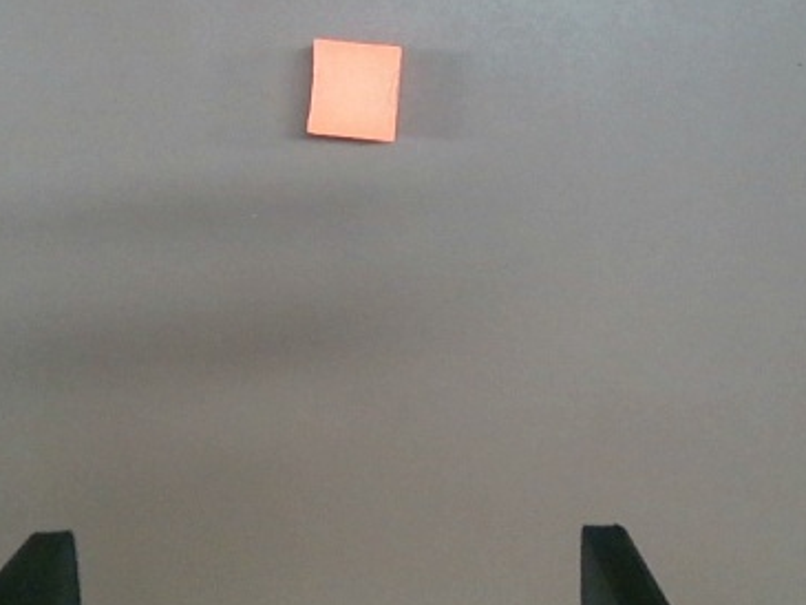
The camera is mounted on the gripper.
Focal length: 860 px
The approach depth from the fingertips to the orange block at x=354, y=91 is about 435 mm.
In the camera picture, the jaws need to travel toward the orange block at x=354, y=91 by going up.
